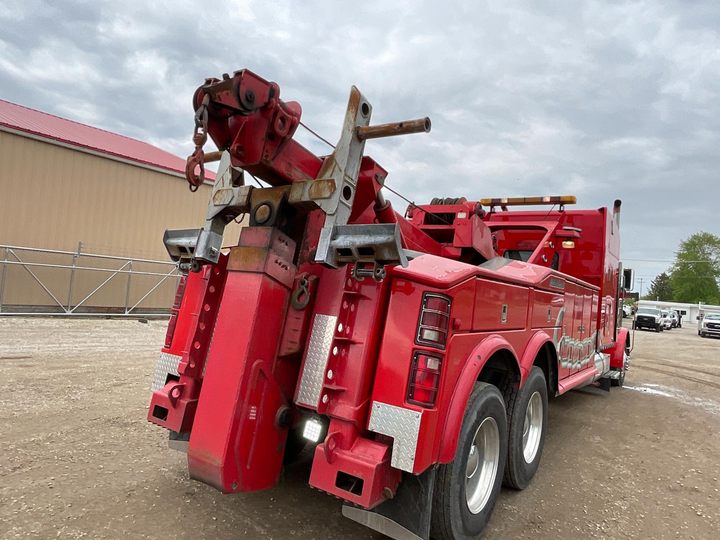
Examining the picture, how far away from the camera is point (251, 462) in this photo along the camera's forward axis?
2479 mm

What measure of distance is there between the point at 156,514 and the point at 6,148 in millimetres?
14047

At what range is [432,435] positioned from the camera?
7.61ft

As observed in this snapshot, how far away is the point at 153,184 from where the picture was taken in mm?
16109

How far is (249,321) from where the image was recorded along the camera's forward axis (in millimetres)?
2504

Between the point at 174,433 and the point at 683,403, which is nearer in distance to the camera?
the point at 174,433

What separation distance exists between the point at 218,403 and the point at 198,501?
1.11 meters

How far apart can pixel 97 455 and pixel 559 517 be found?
11.7 feet

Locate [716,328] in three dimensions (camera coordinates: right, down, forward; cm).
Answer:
(2143, 353, 2755)

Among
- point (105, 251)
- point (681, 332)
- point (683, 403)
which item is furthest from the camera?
point (681, 332)

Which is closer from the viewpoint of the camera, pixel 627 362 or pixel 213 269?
pixel 213 269

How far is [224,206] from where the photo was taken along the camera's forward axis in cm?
294

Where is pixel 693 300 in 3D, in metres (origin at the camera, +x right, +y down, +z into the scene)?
(50.53, 4.69, 69.62)

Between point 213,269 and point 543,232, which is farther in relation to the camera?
point 543,232

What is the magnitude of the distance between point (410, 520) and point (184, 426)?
4.94 ft

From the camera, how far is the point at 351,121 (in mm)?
2672

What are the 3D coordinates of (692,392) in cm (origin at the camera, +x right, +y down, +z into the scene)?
(622, 229, 859)

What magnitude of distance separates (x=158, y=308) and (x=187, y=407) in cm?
1495

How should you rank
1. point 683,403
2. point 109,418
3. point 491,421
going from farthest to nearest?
1. point 683,403
2. point 109,418
3. point 491,421

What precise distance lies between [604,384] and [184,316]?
728 centimetres

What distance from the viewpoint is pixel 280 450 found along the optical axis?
265cm

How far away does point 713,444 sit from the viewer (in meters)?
5.30

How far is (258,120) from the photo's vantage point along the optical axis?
251cm
